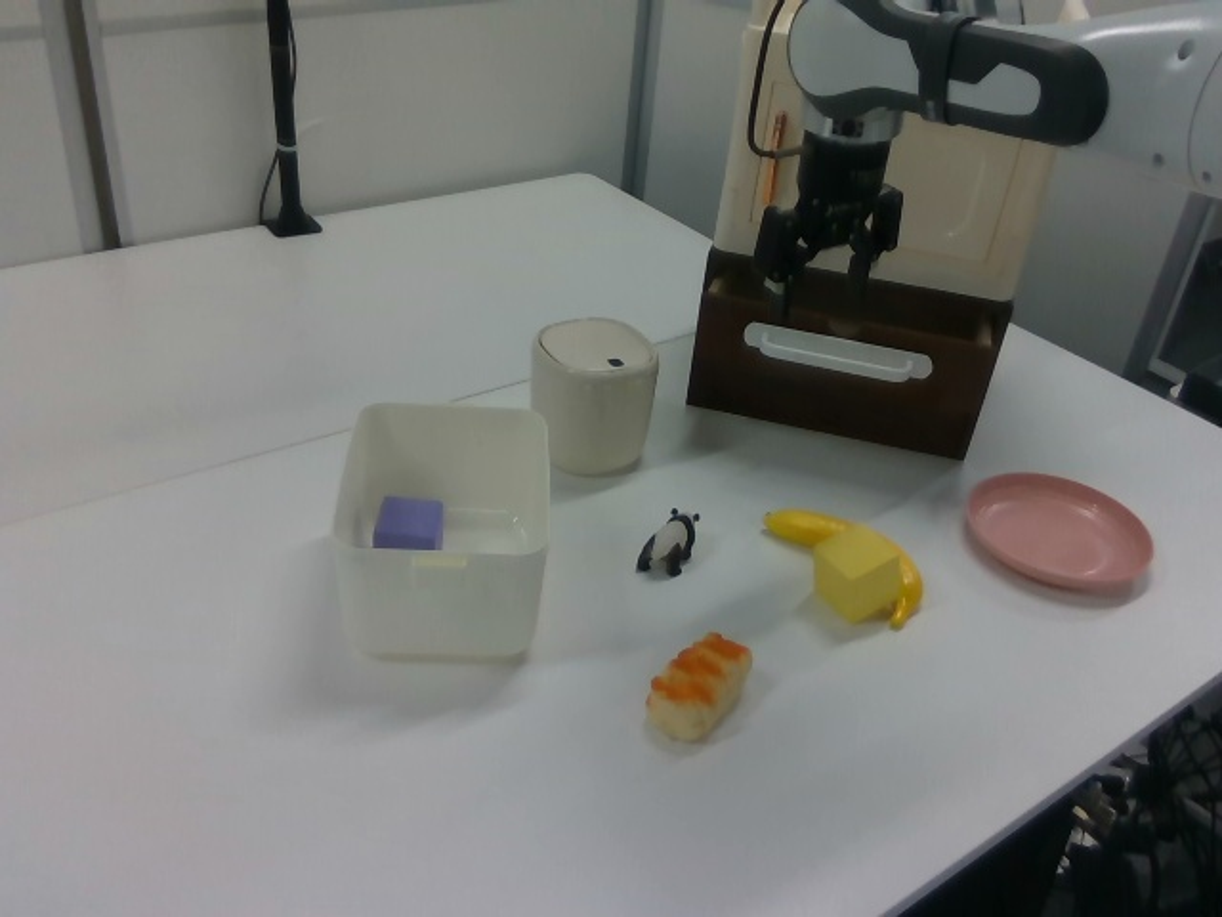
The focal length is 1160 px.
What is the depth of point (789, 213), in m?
1.011
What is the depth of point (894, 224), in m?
1.075
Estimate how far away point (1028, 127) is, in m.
0.718
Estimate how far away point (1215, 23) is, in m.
0.659
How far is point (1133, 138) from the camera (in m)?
0.690
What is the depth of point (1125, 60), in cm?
67.8
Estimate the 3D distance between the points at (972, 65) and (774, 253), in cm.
30.5
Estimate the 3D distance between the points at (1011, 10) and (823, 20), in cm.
14.9
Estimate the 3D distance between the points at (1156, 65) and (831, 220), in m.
0.375
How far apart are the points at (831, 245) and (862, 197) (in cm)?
6.2
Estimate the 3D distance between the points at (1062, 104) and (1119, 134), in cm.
3.8
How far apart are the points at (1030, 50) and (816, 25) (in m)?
0.165
